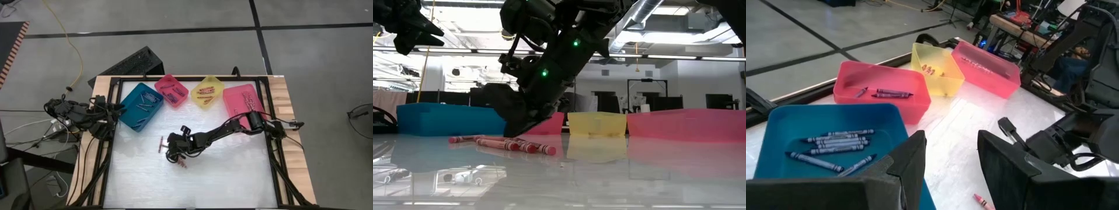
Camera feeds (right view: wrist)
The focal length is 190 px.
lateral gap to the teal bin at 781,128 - 23.8 cm left
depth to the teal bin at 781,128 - 27.7 cm
